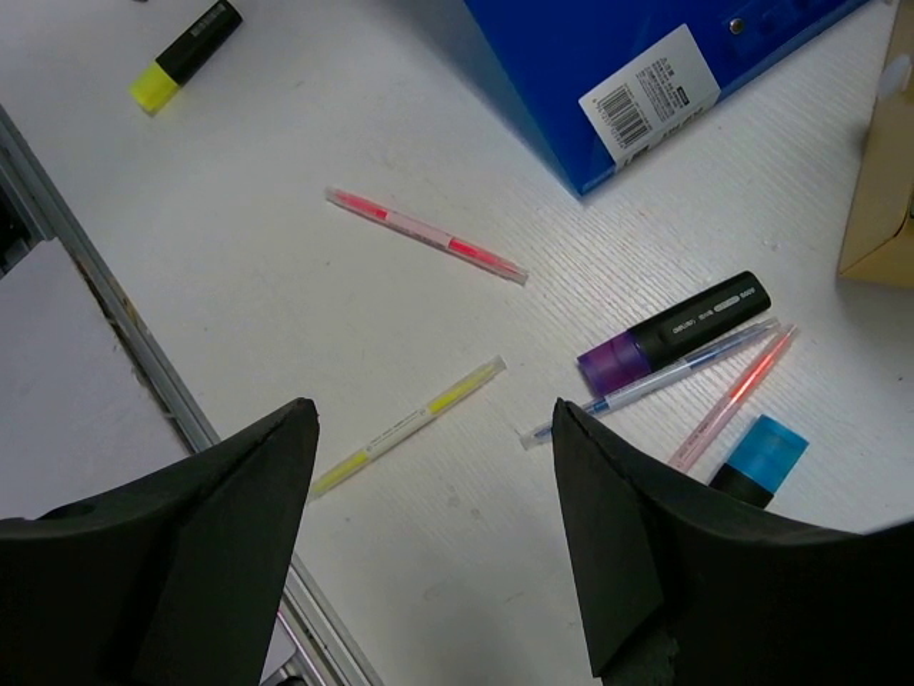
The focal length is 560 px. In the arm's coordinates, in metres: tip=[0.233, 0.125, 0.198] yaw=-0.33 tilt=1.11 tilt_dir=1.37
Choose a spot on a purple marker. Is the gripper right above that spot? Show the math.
Purple marker: at (693, 322)
Going straight down, the gripper lands at: (523, 445)
Error right in the image ≈ 0.094 m
Error up in the image ≈ 0.064 m
Image right, in the arm's axes = (cos(yaw), sin(yaw)) = (cos(-0.33), sin(-0.33)) = (0.946, -0.324)
Image up, in the arm's axes = (-sin(yaw), cos(yaw)) = (0.324, 0.946)
Move = error right × image right + error up × image up = 0.094 × (0.946, -0.324) + 0.064 × (0.324, 0.946) = (0.110, 0.030) m
New position = tip + move = (0.233, 0.125) + (0.110, 0.030) = (0.343, 0.155) m
Length of the move = √(0.110² + 0.030²) = 0.114 m
Lined up (within 0.02 m)? 0.114 ≥ 0.02, so no
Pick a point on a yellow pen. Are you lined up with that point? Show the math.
Yellow pen: at (487, 372)
Going straight down, the gripper lands at: (523, 445)
Error right in the image ≈ -0.021 m
Error up in the image ≈ 0.043 m
Image right, in the arm's axes = (cos(yaw), sin(yaw)) = (cos(-0.33), sin(-0.33)) = (0.946, -0.324)
Image up, in the arm's axes = (-sin(yaw), cos(yaw)) = (0.324, 0.946)
Move = error right × image right + error up × image up = -0.021 × (0.946, -0.324) + 0.043 × (0.324, 0.946) = (-0.006, 0.047) m
New position = tip + move = (0.233, 0.125) + (-0.006, 0.047) = (0.227, 0.172) m
Length of the move = √((-0.006)² + 0.047²) = 0.047 m
Lined up (within 0.02 m)? 0.047 ≥ 0.02, so no
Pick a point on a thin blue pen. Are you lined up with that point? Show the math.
Thin blue pen: at (737, 342)
Going straight down, the gripper lands at: (523, 445)
Error right in the image ≈ 0.118 m
Error up in the image ≈ 0.054 m
Image right, in the arm's axes = (cos(yaw), sin(yaw)) = (cos(-0.33), sin(-0.33)) = (0.946, -0.324)
Image up, in the arm's axes = (-sin(yaw), cos(yaw)) = (0.324, 0.946)
Move = error right × image right + error up × image up = 0.118 × (0.946, -0.324) + 0.054 × (0.324, 0.946) = (0.129, 0.013) m
New position = tip + move = (0.233, 0.125) + (0.129, 0.013) = (0.362, 0.138) m
Length of the move = √(0.129² + 0.013²) = 0.130 m
Lined up (within 0.02 m)? 0.130 ≥ 0.02, so no
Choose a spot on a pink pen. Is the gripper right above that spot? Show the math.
Pink pen: at (433, 236)
Going straight down, the gripper lands at: (523, 445)
Error right in the image ≈ -0.055 m
Error up in the image ≈ 0.131 m
Image right, in the arm's axes = (cos(yaw), sin(yaw)) = (cos(-0.33), sin(-0.33)) = (0.946, -0.324)
Image up, in the arm's axes = (-sin(yaw), cos(yaw)) = (0.324, 0.946)
Move = error right × image right + error up × image up = -0.055 × (0.946, -0.324) + 0.131 × (0.324, 0.946) = (-0.010, 0.142) m
New position = tip + move = (0.233, 0.125) + (-0.010, 0.142) = (0.223, 0.267) m
Length of the move = √((-0.010)² + 0.142²) = 0.142 m
Lined up (within 0.02 m)? 0.142 ≥ 0.02, so no
